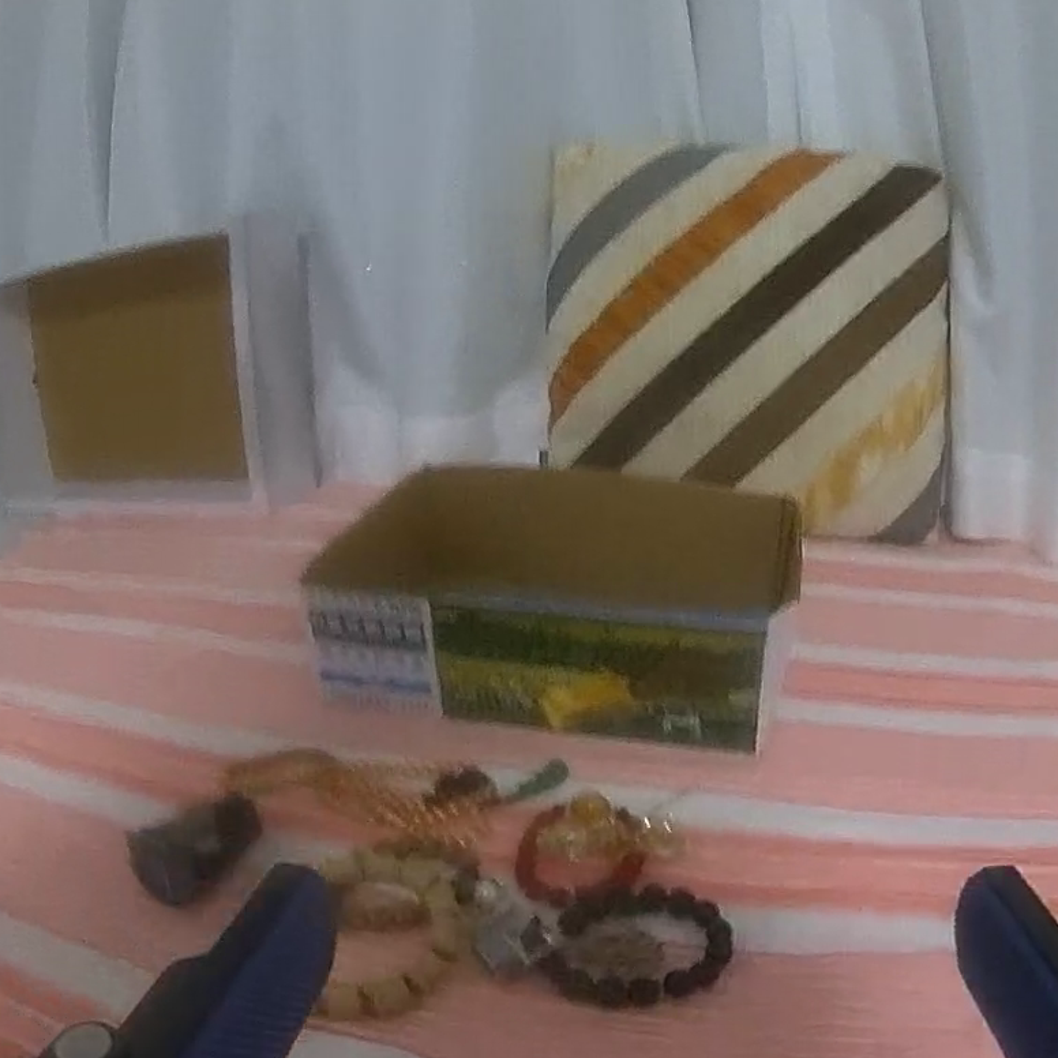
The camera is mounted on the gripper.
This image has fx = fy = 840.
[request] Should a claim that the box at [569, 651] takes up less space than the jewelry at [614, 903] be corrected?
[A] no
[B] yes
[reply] B
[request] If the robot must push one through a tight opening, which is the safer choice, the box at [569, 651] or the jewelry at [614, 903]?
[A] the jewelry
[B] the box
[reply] A
